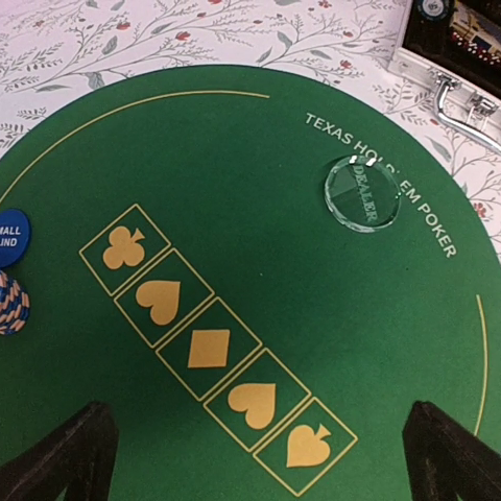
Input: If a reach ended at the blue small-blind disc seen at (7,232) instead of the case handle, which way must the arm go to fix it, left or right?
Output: right
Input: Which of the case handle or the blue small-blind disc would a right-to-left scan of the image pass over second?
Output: the blue small-blind disc
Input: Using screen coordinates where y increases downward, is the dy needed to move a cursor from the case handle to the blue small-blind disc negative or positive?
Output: positive
